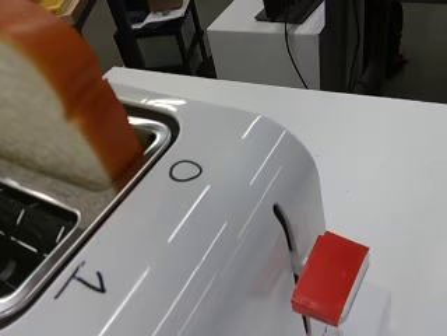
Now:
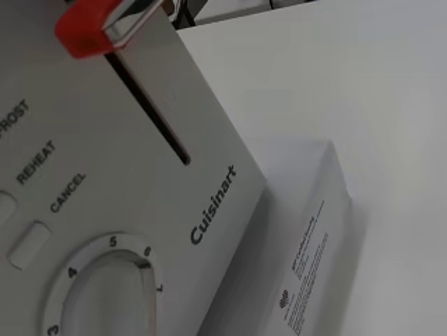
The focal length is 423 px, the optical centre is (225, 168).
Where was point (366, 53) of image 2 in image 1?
[405, 173]
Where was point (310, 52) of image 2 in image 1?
[353, 154]
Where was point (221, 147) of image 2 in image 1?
hidden
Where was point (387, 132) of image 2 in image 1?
[422, 265]
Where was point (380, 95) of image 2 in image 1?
[417, 224]
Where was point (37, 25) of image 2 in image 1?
[275, 276]
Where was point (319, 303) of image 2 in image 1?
out of view
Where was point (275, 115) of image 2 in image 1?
hidden
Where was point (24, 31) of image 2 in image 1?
[269, 284]
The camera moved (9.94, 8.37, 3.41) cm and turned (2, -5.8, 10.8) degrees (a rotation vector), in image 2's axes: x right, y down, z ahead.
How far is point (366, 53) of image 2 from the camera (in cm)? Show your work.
Same point in image 1: (405, 173)
Lens distortion: small
Without the rotation = (405, 173) rotated by (-2, 5.8, -10.8) degrees = (457, 149)
Parallax in y = 149 − 53 = 96 px
Pixels from centre = 149 − 168 = -19 px
Depth = (focal length × move down − pixels from centre × move ahead) / parallax = (423 × 8.37 − (-19) × 3.41) / 96 = (3540.51 − (-64.79)) / 96 = 3605.3 / 96 = 37.6 cm
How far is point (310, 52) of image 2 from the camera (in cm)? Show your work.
Same point in image 1: (353, 154)
Lens distortion: small
Without the rotation = (353, 154) rotated by (-2, 5.8, -10.8) degrees = (397, 140)
Parallax in y = 140 − 52 = 88 px
Pixels from centre = 140 − 168 = -28 px
Depth = (focal length × move down − pixels from centre × move ahead) / parallax = (423 × 8.37 − (-28) × 3.41) / 88 = (3540.51 − (-95.48)) / 88 = 3635.99 / 88 = 41.3 cm
